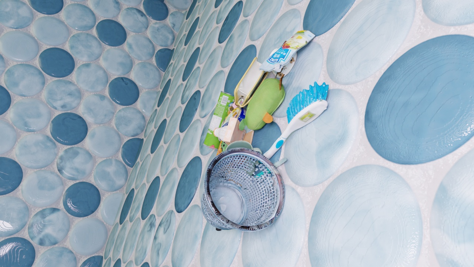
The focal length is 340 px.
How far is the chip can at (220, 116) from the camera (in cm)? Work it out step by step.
Edges: (227, 93), (210, 147)
True span across the line of sight ~ 23.8 cm
Span in pixels = sqrt((227 - 210)**2 + (147 - 93)**2) = 57 px
Distance = focal length * true span / span in pixels = 340 * 23.8 / 57 = 142.0 cm
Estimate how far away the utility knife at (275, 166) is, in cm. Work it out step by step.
Edges: (255, 177), (287, 159)
True span across the line of sight ~ 11.0 cm
Span in pixels = sqrt((287 - 255)**2 + (177 - 159)**2) = 37 px
Distance = focal length * true span / span in pixels = 340 * 11.0 / 37 = 101.1 cm
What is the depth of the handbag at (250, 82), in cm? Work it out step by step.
Edges: (261, 63), (235, 104)
True span across the line of sight ~ 17.6 cm
Span in pixels = sqrt((261 - 235)**2 + (104 - 63)**2) = 49 px
Distance = focal length * true span / span in pixels = 340 * 17.6 / 49 = 122.1 cm
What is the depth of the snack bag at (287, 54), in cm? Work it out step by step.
Edges: (307, 30), (266, 71)
True span across the line of sight ~ 18.6 cm
Span in pixels = sqrt((307 - 266)**2 + (71 - 30)**2) = 58 px
Distance = focal length * true span / span in pixels = 340 * 18.6 / 58 = 109.0 cm
